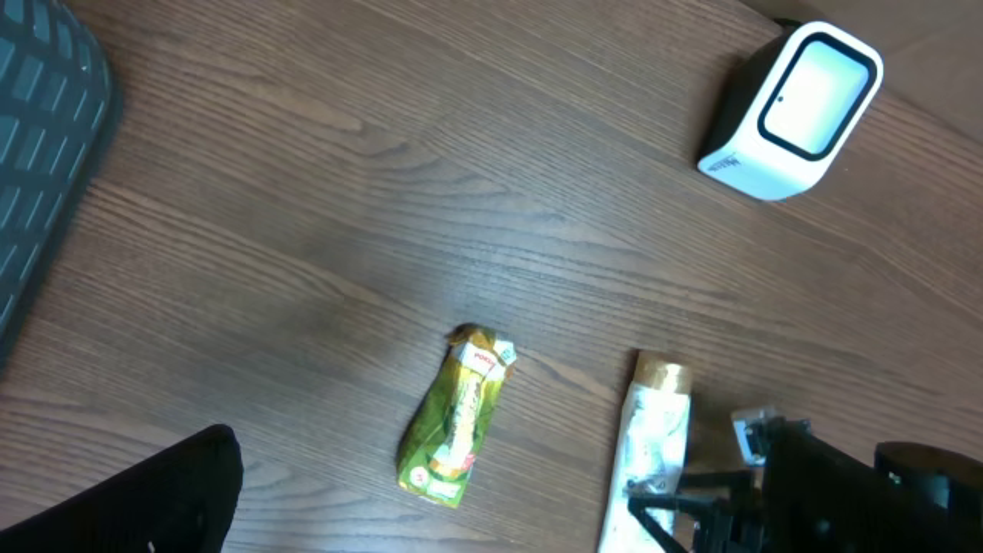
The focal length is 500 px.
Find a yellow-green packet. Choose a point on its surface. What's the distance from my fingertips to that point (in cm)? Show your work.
Where the fingertips would meet: pixel (490, 455), depth ≈ 9.5 cm
Yellow-green packet: pixel (449, 427), depth ≈ 37.9 cm
Ahead = object depth - fingertip depth = 37.9 - 9.5 = 28.4 cm
Right of the fingertips ≈ -3.4 cm
Down from the fingertips ≈ 8.0 cm
Straight-line distance = √(ahead² + right² + down²) = √(28.4² + (-3.4)² + 8.0²) = 29.7 cm
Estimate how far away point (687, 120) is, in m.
0.46
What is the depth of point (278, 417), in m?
0.40
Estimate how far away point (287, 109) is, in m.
0.39
